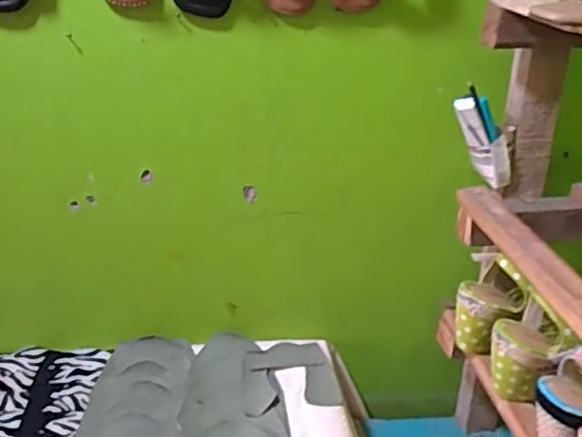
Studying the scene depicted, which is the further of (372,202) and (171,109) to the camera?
(372,202)

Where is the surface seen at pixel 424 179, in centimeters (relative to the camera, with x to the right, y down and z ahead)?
(19.8, -6.2, 96.0)

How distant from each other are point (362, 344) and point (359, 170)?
31.9cm

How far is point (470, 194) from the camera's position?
2.867 ft

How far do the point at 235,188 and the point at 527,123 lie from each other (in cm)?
41.3

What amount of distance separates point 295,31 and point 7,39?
0.396 m

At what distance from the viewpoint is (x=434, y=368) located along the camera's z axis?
1.098 meters

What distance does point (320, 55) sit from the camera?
2.781ft

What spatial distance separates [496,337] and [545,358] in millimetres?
57

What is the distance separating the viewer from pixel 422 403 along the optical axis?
1133 millimetres

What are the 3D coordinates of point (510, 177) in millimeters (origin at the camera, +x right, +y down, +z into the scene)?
(300, -60, 892)

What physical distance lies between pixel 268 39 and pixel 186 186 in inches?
9.73

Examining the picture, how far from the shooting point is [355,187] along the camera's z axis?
0.959 metres

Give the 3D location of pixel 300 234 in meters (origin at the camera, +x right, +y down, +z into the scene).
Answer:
(0.012, 0.022, 0.983)

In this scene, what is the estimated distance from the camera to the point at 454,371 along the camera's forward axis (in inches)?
43.37

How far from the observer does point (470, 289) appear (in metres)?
0.848

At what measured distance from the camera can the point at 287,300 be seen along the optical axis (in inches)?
41.05

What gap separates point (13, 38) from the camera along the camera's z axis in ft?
2.604

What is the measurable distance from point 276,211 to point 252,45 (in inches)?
10.39

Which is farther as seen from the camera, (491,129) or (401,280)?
(401,280)
